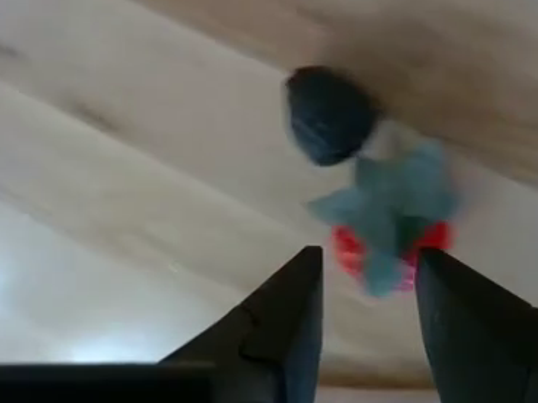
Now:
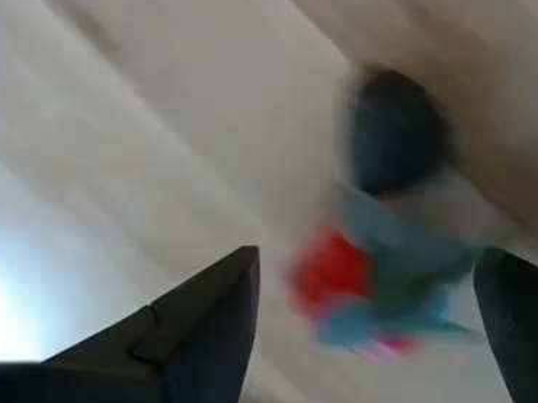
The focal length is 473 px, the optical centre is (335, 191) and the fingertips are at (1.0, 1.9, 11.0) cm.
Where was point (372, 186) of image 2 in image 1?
[327, 162]
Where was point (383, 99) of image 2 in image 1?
[306, 91]
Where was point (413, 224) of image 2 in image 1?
[371, 176]
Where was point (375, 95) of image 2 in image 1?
[299, 89]
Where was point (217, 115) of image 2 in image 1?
[207, 149]
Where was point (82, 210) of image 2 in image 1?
[139, 252]
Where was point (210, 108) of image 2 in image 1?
[200, 146]
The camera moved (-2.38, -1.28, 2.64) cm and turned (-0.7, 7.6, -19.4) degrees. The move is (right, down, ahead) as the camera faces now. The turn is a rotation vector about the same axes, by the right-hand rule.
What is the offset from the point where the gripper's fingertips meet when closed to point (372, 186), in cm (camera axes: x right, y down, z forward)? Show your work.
In image 1: (327, 162)
Lens distortion: small
Corrected for the turn = (327, 162) rotated by (0.7, -7.6, 19.4) degrees = (276, 144)
Disparity in x = 276 - 372 = -96 px
Pixels from centre = 276 - 335 = -59 px
Depth = (focal length × move right - pixels from centre × move ahead) / disparity = (473 × (-2.38) - (-59) × 2.64) / (-96) = (-1125.74 - (-155.76)) / (-96) = -969.98 / (-96) = 10.1 cm
Right of the camera = (x - centre x) × depth / focal length = (372 - 335) × 10.1 / 473 = 0.8 cm
Down from the camera = (y - centre y) × depth / focal length = (186 - 191) × 10.1 / 473 = -0.1 cm
Offset = (right, down, depth) - fingertips = (0.8, -0.1, 10.1) - (1.0, 1.9, 11.0) = (-0.2, -2.0, -0.9) cm
Would closing now pinch that exact spot? no
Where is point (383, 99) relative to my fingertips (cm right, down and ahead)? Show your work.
In image 1: (306, 91)
Lens distortion: small
Corrected for the turn = (306, 91) rotated by (0.7, -7.6, 19.4) degrees = (280, 69)
Disparity in x = 280 - 383 = -103 px
Pixels from centre = 280 - 335 = -55 px
Depth = (focal length × move right - pixels from centre × move ahead) / disparity = (473 × (-2.38) - (-55) × 2.64) / (-103) = (-1125.74 - (-145.2)) / (-103) = -980.54 / (-103) = 9.5 cm
Right of the camera = (x - centre x) × depth / focal length = (383 - 335) × 9.5 / 473 = 1.0 cm
Down from the camera = (y - centre y) × depth / focal length = (99 - 191) × 9.5 / 473 = -1.8 cm
Offset = (right, down, depth) - fingertips = (1.0, -1.8, 9.5) - (1.0, 1.9, 11.0) = (0.0, -3.7, -1.5) cm
Would closing now pinch that exact spot? no
